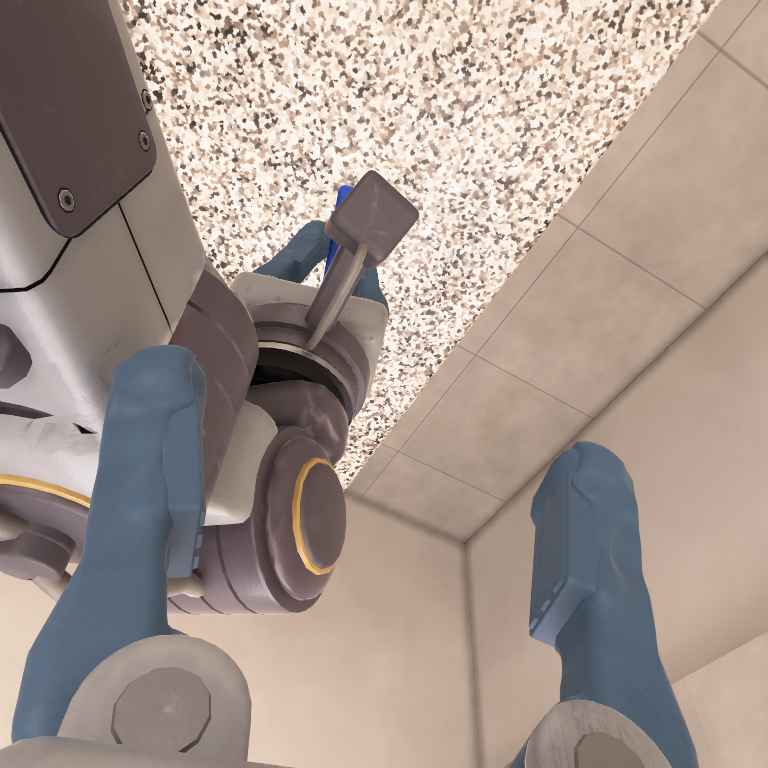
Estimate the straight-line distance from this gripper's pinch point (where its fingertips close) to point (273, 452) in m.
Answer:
0.070

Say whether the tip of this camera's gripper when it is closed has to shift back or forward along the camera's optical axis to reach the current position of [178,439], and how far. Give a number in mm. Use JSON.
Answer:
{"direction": "back", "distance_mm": 30}

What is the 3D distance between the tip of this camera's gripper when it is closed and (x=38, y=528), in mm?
76

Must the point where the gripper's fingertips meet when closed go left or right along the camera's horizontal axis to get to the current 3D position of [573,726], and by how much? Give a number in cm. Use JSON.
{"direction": "right", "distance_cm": 2.3}

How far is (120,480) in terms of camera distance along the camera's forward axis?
0.084 m

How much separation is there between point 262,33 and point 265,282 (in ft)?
1.218

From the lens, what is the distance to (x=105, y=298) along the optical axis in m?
0.109

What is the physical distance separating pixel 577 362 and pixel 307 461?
5.261ft

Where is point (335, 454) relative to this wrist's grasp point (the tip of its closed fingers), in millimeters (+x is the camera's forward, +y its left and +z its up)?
(105, 19, -17)

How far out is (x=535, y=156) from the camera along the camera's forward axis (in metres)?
0.557

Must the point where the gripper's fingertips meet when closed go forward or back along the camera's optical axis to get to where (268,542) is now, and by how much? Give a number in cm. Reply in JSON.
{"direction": "forward", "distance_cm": 4.7}

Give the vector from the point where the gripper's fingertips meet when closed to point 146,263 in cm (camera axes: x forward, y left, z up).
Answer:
(0.1, 5.1, 3.7)

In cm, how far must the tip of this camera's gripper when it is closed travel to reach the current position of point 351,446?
67.0

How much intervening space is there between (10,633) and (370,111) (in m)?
1.310

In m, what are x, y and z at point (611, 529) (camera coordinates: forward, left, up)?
(0.104, -0.041, -0.026)

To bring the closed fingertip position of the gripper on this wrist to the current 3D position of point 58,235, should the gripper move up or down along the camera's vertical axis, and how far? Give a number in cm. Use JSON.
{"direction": "up", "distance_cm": 3.6}

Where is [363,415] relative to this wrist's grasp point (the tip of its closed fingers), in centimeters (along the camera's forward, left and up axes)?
(63.2, 2.6, -3.1)

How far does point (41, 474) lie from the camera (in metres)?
0.115

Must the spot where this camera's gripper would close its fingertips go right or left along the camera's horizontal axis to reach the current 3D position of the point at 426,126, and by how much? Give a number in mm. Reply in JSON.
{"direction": "right", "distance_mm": 42}

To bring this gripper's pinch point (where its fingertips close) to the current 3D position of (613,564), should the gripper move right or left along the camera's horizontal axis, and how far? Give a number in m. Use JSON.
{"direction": "right", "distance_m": 0.039}
